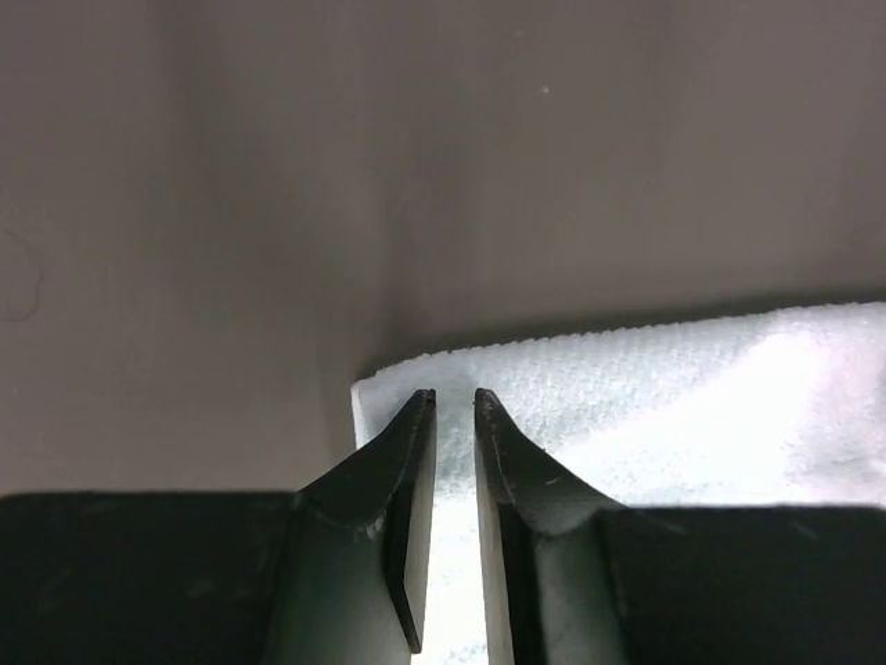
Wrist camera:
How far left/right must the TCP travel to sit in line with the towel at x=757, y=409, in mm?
Right: 111 millimetres
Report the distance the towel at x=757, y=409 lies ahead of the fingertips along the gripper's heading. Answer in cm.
About 2.4 centimetres
